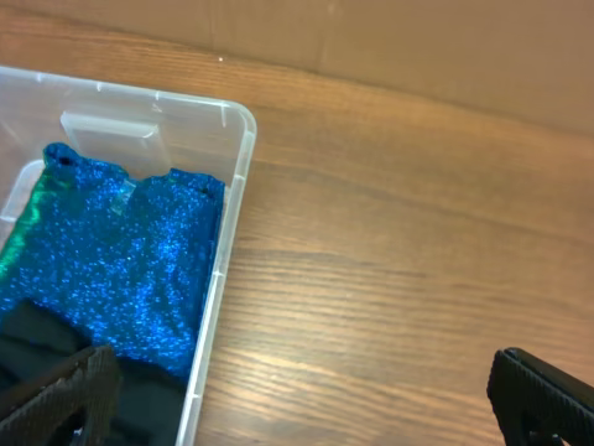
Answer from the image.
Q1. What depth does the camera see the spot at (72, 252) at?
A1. 35.4 centimetres

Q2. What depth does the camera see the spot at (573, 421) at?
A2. 6.6 centimetres

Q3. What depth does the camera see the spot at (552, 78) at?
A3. 49.6 centimetres

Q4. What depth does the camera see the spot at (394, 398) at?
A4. 38.8 centimetres

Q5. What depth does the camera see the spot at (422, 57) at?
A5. 50.6 centimetres

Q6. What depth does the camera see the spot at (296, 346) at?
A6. 40.1 centimetres

